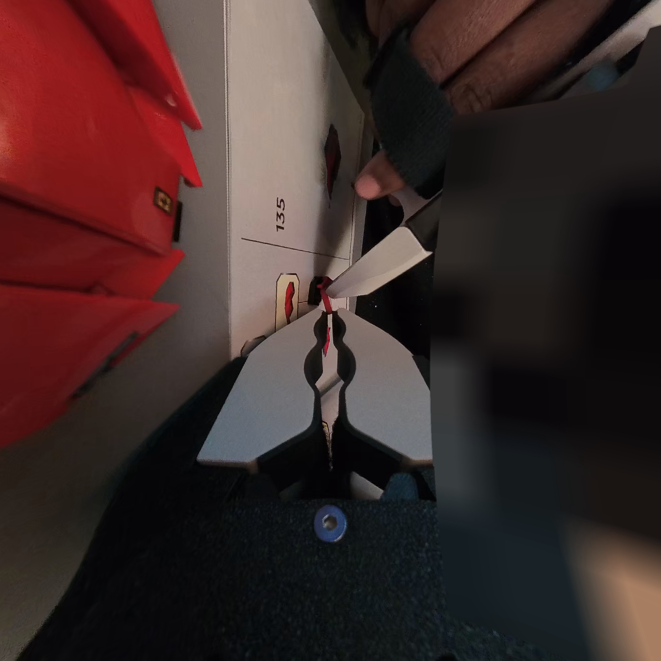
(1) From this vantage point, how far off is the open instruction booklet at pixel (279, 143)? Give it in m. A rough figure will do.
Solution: 0.10 m, roughly.
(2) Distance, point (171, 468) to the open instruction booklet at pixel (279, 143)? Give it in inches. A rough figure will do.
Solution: It's about 4 in.
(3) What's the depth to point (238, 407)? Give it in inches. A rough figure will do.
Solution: Somewhere near 3 in.
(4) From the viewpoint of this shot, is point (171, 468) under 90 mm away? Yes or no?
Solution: yes
